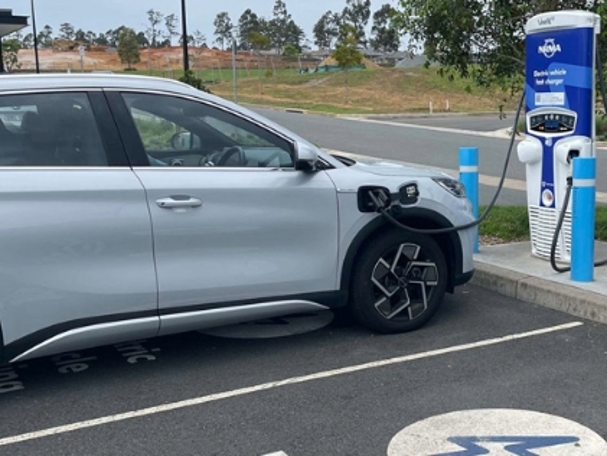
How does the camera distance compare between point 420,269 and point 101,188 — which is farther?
point 420,269

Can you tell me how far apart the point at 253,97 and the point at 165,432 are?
4860 cm

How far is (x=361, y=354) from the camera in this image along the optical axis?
5.28 metres

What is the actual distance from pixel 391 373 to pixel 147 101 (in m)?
2.14

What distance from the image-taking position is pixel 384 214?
541cm

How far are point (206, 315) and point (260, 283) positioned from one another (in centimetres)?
38

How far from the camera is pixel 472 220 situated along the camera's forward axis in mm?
5981

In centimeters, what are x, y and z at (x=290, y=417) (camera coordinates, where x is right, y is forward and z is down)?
(-7, 431, 97)

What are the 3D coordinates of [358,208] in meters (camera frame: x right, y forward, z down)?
(0.35, 5.38, -0.12)

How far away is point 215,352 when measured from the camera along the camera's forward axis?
213 inches

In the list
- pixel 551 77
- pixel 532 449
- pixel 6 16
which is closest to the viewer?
pixel 532 449

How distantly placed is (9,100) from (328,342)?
246 centimetres

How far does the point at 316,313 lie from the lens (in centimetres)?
606

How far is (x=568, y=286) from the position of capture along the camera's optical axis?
6.25 metres

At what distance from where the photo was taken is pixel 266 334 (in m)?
5.83

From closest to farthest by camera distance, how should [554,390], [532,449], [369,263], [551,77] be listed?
[532,449], [554,390], [369,263], [551,77]

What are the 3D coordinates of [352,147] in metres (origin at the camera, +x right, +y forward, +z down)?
(1.28, 21.91, -2.09)

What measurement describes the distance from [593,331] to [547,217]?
1640mm

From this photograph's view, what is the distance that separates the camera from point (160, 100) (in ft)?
16.4

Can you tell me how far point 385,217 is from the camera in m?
5.43

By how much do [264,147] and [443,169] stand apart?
11.7 m

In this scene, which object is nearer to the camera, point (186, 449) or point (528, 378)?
point (186, 449)

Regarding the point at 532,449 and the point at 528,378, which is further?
the point at 528,378
